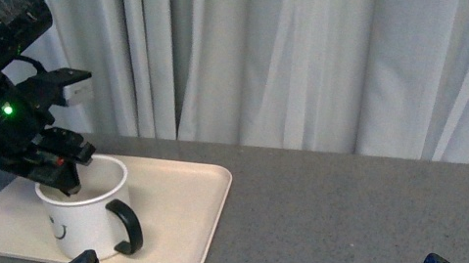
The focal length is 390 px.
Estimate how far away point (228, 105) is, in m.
0.638
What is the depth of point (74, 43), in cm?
63.7
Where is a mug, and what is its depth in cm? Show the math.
Pixel: (92, 220)
Edge pixels: (52, 229), (129, 197)
Span in the image = √((129 - 52)² + (229 - 197)²) = 83 px
Actual span ≈ 8.6 cm
Depth = focal length × actual span / span in the image = 390 × 8.6 / 83 = 40.4 cm
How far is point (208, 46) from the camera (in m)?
0.579
